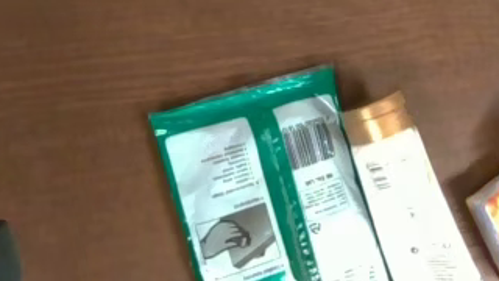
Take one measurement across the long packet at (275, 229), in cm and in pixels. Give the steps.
Physical size ≈ 12.8 cm
Edge pixels: (191, 253), (364, 205)
Size in the image = sqrt((364 - 191)^2 + (253 - 205)^2) = 180 px
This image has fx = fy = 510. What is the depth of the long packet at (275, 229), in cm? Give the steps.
Depth = focal length * physical size / size in the image = 510 * 12.8 / 180 = 36.3 cm
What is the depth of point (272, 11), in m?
0.40
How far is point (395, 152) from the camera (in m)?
0.35
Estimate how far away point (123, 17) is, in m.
0.38
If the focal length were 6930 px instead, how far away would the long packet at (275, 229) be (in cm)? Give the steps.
Depth = focal length * physical size / size in the image = 6930 * 12.8 / 180 = 492.8 cm
